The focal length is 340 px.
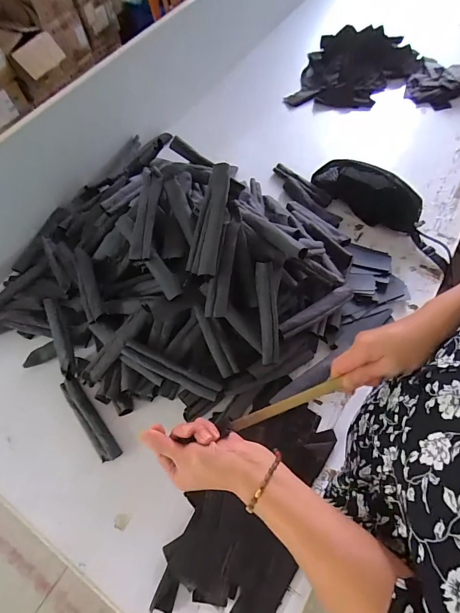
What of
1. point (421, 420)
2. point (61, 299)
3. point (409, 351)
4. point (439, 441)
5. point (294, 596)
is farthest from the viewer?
point (61, 299)

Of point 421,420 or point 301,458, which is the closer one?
point 421,420

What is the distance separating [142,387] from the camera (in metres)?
0.651

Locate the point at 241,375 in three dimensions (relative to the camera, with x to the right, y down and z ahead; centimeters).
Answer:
(2.2, 12.9, 63.7)

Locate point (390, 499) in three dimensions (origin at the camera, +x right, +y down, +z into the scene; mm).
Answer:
(169, 203, 360)

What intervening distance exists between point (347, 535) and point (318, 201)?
2.528 ft

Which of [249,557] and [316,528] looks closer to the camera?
[316,528]

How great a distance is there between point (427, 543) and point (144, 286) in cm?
61.2

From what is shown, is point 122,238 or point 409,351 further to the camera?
point 122,238

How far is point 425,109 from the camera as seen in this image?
1.059m

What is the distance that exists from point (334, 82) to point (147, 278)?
91.9cm

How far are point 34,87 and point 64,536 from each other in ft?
7.850

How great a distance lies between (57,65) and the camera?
204.7 centimetres

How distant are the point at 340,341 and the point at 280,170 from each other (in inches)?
20.21

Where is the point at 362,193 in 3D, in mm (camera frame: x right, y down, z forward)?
(331, -283, 857)

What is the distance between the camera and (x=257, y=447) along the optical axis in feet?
1.344

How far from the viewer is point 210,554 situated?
0.532 metres

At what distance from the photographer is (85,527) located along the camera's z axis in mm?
574

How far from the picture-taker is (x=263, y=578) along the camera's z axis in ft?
1.715

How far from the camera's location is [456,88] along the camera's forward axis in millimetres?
1061

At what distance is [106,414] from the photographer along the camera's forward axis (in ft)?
2.145

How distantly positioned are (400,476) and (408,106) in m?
1.200

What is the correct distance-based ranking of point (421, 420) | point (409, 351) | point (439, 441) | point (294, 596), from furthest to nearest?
1. point (294, 596)
2. point (409, 351)
3. point (421, 420)
4. point (439, 441)
